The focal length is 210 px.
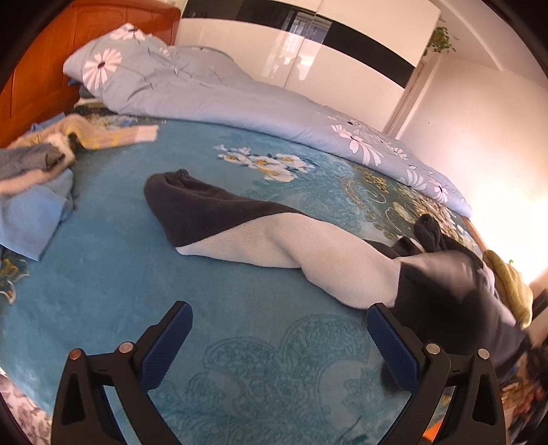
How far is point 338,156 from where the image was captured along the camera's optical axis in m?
0.597

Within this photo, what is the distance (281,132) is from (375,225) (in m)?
0.366

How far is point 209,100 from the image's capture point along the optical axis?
0.508 meters

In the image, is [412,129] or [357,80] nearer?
[357,80]

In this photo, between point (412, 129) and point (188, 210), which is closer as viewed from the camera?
point (188, 210)

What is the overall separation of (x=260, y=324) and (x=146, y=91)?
27.95 inches

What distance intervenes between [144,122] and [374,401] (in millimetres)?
725

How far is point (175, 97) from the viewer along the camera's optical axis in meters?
0.471

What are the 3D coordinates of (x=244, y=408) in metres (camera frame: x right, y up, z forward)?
(-0.026, -0.140, 0.132)

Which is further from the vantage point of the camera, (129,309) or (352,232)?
(352,232)

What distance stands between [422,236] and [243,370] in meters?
0.464

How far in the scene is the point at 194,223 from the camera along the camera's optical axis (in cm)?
22.1

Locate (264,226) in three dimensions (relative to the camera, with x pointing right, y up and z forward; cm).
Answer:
(-1.3, 1.5, 22.7)

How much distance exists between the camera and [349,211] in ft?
1.284

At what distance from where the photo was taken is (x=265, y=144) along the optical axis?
500mm

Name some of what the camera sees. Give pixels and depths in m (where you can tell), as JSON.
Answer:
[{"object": "blue bedspread", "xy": [137, 280], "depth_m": 0.178}, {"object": "light blue floral duvet", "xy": [212, 92], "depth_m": 0.567}, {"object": "orange wooden headboard", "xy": [41, 68]}]

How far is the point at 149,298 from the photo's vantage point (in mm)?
172

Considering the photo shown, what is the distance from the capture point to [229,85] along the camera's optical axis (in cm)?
79.5
